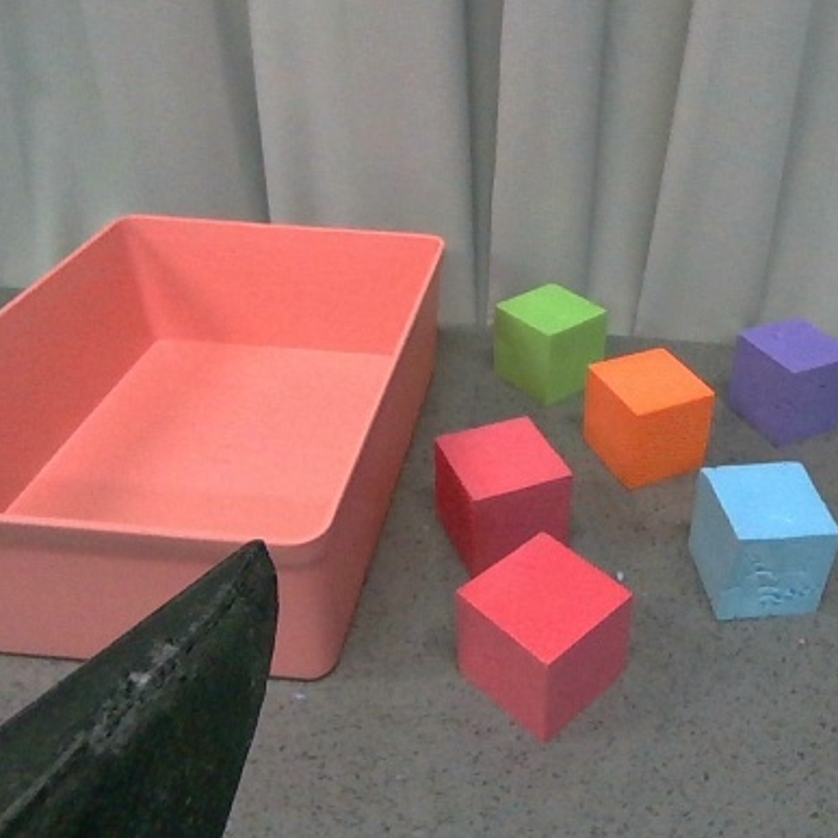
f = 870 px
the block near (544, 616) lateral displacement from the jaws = left: 1.3 cm
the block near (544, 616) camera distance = 38.9 cm
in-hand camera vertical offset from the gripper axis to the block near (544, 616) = down: 20.5 cm
